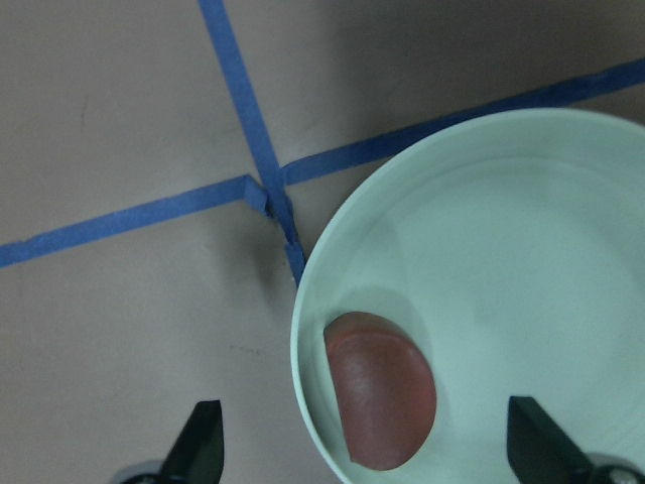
gap fingertips the plate at [524, 231] (mm) = 109
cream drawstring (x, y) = Can't see any cream drawstring
